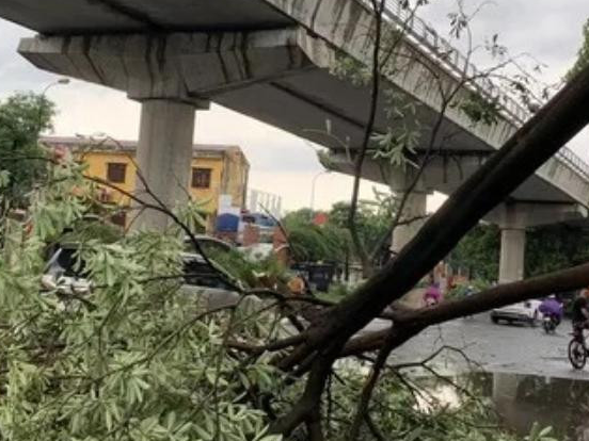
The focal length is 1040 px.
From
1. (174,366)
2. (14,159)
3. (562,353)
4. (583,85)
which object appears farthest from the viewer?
(562,353)

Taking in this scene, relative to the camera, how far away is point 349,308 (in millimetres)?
6038

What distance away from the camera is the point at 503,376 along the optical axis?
17537mm

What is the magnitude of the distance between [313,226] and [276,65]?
1192 centimetres

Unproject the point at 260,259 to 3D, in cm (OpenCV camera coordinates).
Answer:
(-23, 27, 725)

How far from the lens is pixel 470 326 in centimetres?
3474

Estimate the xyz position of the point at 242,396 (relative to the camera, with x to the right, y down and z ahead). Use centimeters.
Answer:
(-31, 105, 617)

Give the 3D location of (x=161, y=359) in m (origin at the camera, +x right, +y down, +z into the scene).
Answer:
(-0.73, 0.77, 5.73)

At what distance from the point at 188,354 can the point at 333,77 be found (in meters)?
17.5

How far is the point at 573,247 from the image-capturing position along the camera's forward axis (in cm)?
6498

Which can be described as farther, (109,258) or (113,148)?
(113,148)

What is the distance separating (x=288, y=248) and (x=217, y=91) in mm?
15202

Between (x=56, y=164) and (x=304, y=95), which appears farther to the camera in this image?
(x=304, y=95)

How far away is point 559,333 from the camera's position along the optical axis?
36.2 metres

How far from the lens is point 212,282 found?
6946mm

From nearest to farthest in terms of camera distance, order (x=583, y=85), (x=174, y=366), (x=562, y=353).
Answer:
(x=583, y=85) → (x=174, y=366) → (x=562, y=353)

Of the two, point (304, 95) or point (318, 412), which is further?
point (304, 95)

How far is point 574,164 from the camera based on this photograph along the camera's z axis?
133ft

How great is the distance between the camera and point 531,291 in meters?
5.75

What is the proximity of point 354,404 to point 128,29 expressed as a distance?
1644 cm

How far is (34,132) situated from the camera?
42.3m

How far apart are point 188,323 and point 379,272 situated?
3.77ft

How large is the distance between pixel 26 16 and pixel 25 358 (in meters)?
16.2
